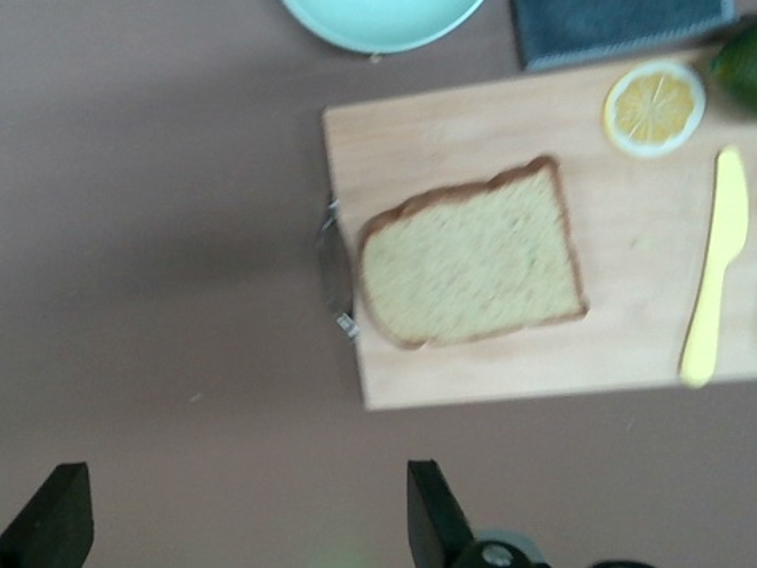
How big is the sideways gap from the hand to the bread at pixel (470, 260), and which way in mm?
right by 134 millimeters
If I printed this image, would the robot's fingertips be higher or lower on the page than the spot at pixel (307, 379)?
lower
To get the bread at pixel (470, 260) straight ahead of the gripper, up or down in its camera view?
up
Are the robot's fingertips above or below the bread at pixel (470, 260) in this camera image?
below
